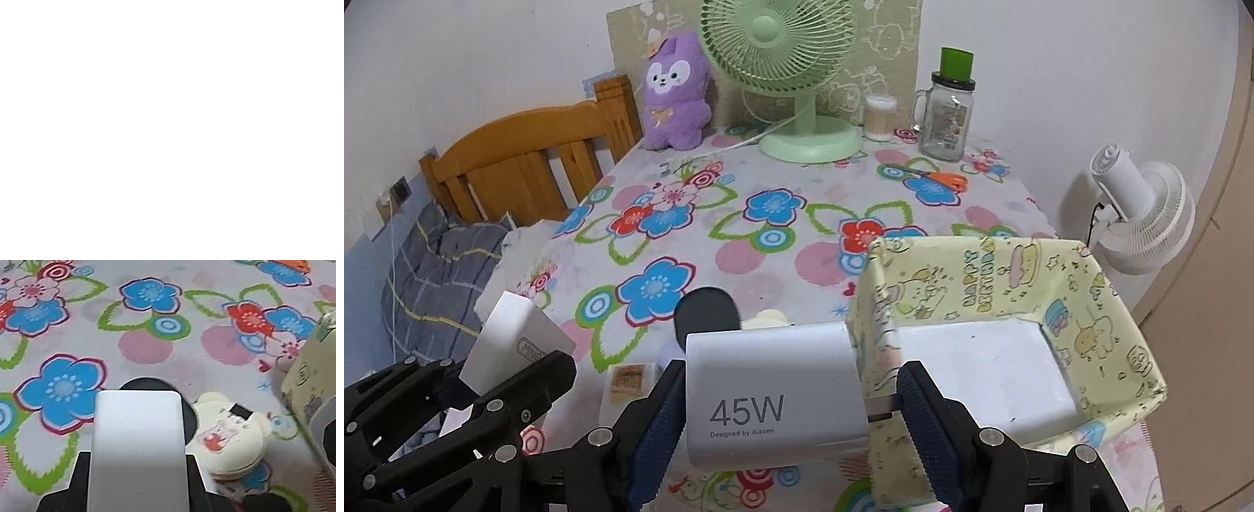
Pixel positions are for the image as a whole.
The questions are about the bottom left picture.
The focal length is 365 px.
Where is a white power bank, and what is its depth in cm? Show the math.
Pixel: (136, 464)
Opposite edges: (87, 498), (189, 504)
Apparent span = sqrt((189 - 87)^2 + (504 - 498)^2) = 102 px
Real span ≈ 2.5 cm
Depth = focal length * real span / apparent span = 365 * 2.5 / 102 = 8.9 cm
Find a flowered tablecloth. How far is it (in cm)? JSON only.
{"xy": [33, 323], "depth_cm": 39.0}
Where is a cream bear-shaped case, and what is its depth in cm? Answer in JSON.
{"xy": [226, 439], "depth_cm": 27.5}
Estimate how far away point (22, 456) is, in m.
0.27
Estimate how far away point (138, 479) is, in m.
0.09
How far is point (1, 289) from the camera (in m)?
0.44
